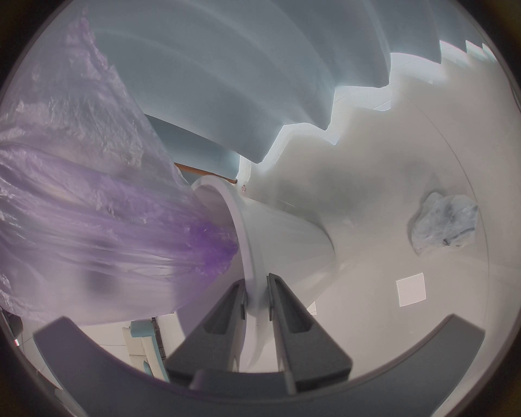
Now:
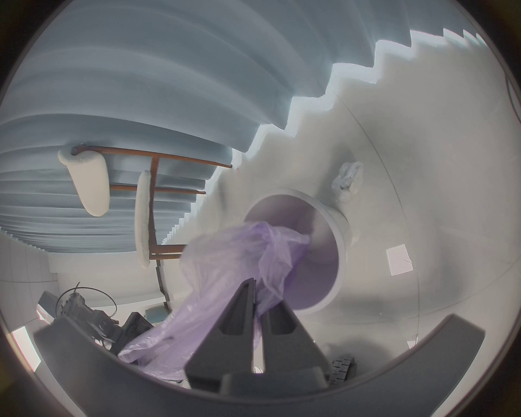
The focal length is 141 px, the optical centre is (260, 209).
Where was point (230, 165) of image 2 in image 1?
[235, 180]
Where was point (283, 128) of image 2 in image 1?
[325, 128]
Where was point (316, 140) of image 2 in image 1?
[378, 151]
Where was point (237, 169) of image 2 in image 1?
[243, 187]
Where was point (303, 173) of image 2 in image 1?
[356, 204]
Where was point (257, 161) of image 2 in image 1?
[275, 178]
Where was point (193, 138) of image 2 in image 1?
[184, 136]
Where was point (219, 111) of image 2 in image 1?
[224, 93]
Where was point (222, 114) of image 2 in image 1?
[228, 98]
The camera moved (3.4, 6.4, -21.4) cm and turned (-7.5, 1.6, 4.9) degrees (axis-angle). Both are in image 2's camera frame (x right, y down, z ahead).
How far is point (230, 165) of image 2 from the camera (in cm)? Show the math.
Match in image 1: (235, 180)
Lens distortion: small
Corrected for the turn = (235, 180) rotated by (7.5, -1.6, -4.9) degrees = (227, 162)
Shift in x = 227 − 230 = -3 px, too small to triangulate
Depth ≈ 73.5 cm
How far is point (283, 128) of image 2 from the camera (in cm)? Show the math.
Match in image 1: (325, 128)
Lens distortion: too large to triangulate
Depth ≈ 46.8 cm
